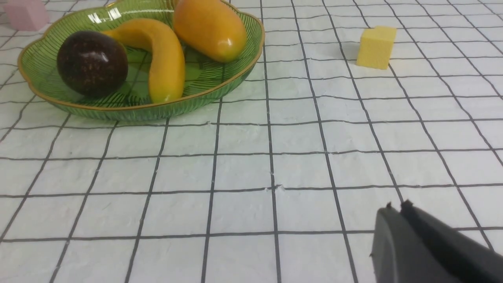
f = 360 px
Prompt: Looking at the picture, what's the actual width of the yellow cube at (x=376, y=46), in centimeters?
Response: 3.5

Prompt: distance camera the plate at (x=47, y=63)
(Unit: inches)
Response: 15.1

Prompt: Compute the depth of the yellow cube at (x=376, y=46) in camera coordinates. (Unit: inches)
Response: 15.4

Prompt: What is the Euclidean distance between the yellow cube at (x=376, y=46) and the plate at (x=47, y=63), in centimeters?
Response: 35.5

